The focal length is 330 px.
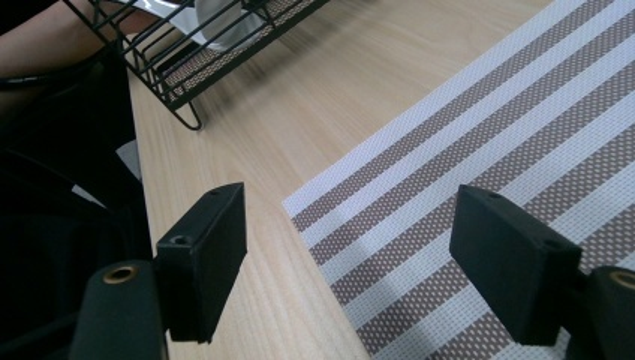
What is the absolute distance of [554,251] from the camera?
0.208 feet

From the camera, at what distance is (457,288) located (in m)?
0.128

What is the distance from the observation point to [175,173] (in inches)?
9.67

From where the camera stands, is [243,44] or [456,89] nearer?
[456,89]

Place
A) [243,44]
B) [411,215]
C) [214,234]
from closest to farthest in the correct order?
[214,234], [411,215], [243,44]

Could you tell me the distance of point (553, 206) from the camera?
0.130m

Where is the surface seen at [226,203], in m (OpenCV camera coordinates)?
(-0.024, 0.006, 0.086)

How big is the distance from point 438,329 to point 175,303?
9.8cm

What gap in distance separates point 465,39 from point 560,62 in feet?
0.185

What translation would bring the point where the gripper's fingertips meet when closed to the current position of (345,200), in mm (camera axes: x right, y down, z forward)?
(6, 4, 59)

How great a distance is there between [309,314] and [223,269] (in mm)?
76

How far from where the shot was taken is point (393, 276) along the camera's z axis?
140 millimetres

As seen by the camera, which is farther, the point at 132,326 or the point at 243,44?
the point at 243,44

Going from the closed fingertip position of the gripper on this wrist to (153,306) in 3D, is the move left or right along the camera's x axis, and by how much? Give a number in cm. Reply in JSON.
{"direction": "left", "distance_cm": 3.6}

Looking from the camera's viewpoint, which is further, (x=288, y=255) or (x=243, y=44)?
(x=243, y=44)

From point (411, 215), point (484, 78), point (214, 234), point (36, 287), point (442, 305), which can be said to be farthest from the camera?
point (36, 287)

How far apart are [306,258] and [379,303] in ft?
0.139

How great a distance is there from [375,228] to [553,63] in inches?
4.99

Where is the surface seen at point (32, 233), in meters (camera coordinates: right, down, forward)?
(-0.259, 0.048, 0.293)

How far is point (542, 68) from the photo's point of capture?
0.169m

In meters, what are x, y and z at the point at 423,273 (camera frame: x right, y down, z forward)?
(0.044, 0.039, 0.136)

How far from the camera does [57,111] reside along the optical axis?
0.373 m

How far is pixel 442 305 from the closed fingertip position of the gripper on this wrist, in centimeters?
6.0

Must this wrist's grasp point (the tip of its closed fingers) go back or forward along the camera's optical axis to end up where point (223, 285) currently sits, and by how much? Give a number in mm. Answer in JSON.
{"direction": "back", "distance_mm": 31}

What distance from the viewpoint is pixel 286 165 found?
20.3 centimetres

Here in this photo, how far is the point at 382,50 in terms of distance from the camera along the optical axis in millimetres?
230

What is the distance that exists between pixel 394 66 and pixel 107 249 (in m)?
0.316
